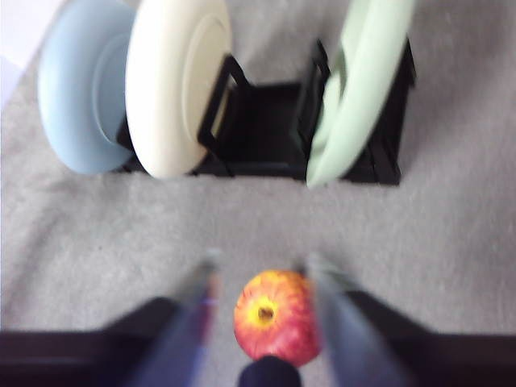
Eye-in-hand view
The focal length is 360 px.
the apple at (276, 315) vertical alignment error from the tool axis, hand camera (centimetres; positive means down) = 10.3
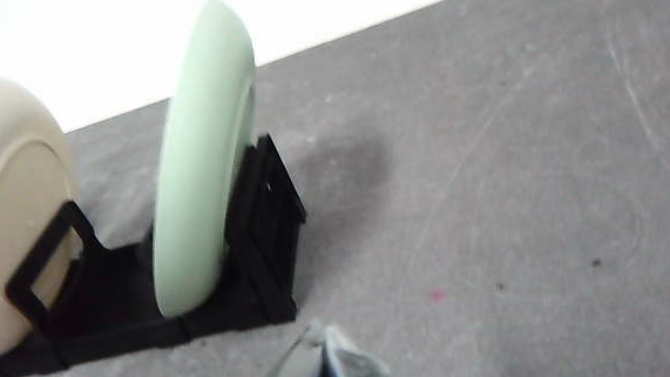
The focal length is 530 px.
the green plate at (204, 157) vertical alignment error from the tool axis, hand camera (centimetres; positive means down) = -1.5
